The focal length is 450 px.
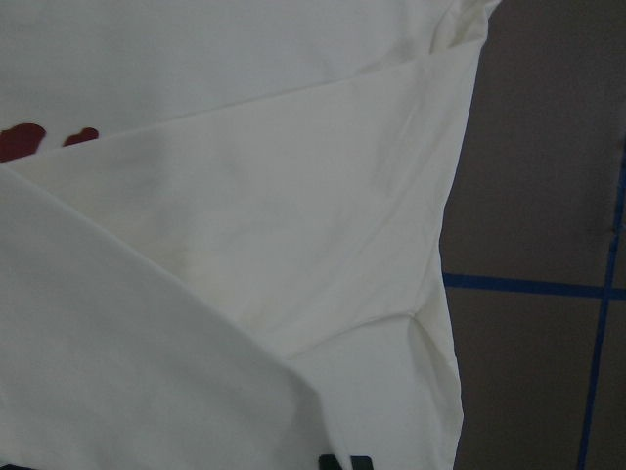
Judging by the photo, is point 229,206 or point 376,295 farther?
point 376,295

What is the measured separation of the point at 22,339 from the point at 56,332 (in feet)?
0.043

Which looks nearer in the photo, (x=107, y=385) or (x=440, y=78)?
(x=107, y=385)

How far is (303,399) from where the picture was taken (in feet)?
0.576

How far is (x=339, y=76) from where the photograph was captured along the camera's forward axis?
10.83 inches

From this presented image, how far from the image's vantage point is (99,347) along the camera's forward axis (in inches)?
7.01

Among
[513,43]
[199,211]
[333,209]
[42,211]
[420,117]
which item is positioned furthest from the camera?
[513,43]

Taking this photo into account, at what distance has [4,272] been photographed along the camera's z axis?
6.81 inches

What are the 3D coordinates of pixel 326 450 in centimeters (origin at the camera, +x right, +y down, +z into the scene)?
(0.5, 7.9, 16.9)

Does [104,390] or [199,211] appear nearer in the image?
[104,390]

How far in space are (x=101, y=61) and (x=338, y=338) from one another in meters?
0.202

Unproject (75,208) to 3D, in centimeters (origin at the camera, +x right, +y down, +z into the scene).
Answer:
(-11.6, -1.5, 22.3)

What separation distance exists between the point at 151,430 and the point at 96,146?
0.136 metres

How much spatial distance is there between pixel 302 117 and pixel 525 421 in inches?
11.58

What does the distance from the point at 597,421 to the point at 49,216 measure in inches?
17.67

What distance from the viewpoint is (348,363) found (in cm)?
28.8

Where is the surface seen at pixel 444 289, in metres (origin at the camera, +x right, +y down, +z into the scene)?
(0.090, 0.035, 0.312)

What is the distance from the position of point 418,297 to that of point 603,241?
196 millimetres

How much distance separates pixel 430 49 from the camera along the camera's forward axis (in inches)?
11.84

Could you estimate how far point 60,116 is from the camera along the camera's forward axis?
219mm

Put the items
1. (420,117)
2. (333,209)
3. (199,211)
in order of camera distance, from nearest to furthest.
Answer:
(199,211) → (333,209) → (420,117)

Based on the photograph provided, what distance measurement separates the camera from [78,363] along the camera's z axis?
17.9 cm

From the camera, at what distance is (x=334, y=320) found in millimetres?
282
